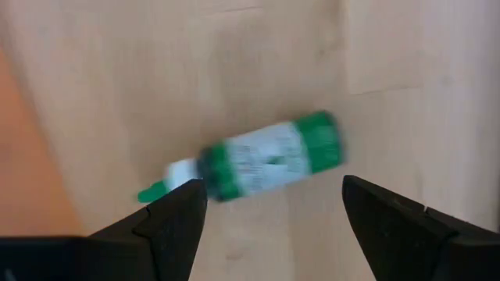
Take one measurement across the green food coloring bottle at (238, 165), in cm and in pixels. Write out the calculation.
Actual span ≈ 3.2 cm
Edges: (230, 137), (247, 196)
Span in pixels = sqrt((247 - 230)^2 + (196 - 137)^2) = 61 px
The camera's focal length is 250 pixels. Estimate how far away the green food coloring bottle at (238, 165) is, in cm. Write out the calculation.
Depth = focal length * actual span / span in pixels = 250 * 3.2 / 61 = 13.1 cm
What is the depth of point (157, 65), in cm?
14.1
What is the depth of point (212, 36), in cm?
14.0
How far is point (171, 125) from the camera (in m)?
0.15
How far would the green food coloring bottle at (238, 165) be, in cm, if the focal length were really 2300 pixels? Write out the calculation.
Depth = focal length * actual span / span in pixels = 2300 * 3.2 / 61 = 120.7 cm
